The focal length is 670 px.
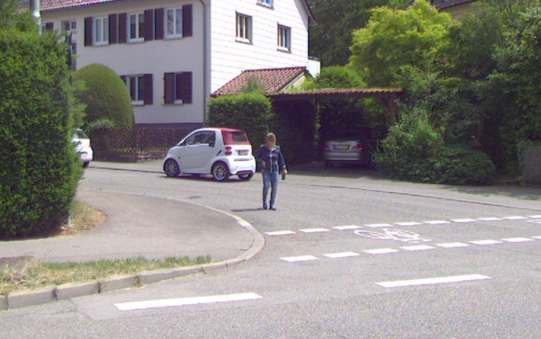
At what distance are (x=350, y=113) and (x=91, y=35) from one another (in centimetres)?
1340

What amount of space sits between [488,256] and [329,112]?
62.4 feet

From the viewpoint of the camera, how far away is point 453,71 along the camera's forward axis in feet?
76.8

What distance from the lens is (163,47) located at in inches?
1187

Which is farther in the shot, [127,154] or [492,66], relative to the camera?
[127,154]

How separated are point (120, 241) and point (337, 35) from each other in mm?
43032

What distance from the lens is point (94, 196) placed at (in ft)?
45.2

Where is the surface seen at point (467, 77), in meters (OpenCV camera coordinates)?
(5.94, -2.70, 21.15)

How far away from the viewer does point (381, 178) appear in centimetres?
2040

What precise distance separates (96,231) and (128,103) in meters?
18.4

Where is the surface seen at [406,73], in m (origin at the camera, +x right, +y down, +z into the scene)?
(4.38, -3.03, 22.45)

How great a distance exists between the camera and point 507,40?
2043 cm

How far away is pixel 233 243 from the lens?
388 inches

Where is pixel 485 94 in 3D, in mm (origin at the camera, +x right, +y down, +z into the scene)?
(6648, -2270, 21764)

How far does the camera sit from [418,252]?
9.59 metres

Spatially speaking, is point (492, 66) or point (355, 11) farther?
point (355, 11)

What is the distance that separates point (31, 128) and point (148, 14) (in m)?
21.7

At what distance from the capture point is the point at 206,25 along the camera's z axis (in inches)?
1141

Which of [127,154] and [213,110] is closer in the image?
[213,110]

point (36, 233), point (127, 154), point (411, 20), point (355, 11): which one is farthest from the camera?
point (355, 11)

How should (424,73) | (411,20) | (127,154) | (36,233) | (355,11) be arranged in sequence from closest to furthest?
(36,233)
(424,73)
(411,20)
(127,154)
(355,11)

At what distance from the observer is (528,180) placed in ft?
65.6

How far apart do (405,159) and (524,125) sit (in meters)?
3.56
